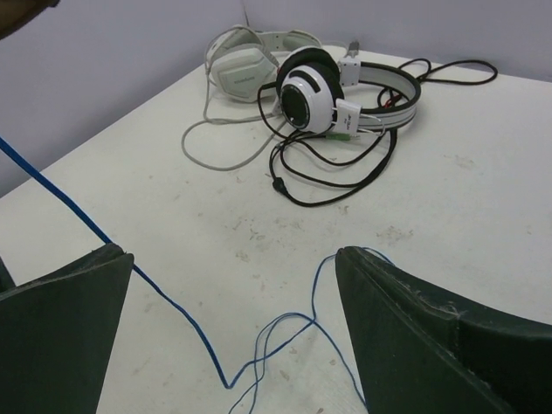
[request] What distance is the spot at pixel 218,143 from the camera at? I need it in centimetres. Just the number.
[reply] 61.7
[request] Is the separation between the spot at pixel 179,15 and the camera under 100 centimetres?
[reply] Yes
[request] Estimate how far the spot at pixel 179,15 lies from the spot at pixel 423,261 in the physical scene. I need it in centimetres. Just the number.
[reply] 70.1
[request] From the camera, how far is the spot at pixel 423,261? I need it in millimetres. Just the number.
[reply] 402
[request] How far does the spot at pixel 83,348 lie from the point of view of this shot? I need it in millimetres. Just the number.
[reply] 102
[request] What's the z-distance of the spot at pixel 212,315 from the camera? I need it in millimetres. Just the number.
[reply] 399
